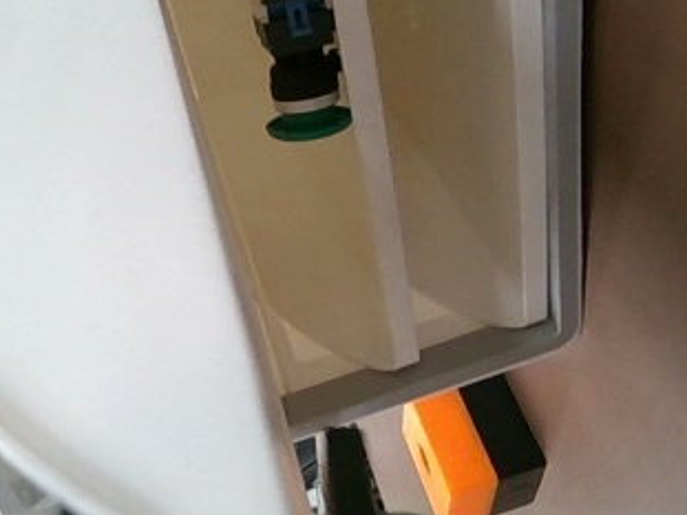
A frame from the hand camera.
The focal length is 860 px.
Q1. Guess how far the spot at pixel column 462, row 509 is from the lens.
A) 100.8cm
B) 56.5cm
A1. B

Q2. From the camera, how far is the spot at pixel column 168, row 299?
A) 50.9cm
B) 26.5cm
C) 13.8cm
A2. C

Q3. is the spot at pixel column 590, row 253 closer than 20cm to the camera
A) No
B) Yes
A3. A

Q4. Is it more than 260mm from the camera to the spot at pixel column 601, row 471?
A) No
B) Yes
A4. B

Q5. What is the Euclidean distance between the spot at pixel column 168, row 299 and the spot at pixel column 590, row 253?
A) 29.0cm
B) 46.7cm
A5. A

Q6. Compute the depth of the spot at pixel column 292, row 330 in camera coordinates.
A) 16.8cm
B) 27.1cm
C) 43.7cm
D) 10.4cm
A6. C

